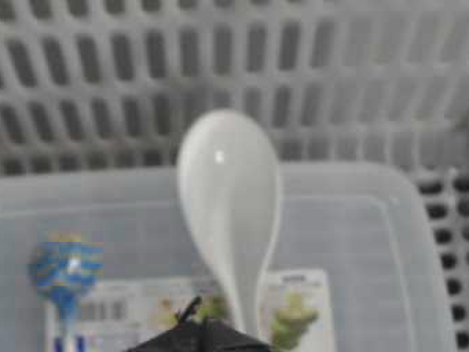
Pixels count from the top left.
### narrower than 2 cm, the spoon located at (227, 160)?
No.

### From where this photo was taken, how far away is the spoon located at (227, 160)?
About 35.7 cm.

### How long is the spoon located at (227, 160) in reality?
About 8.3 cm.

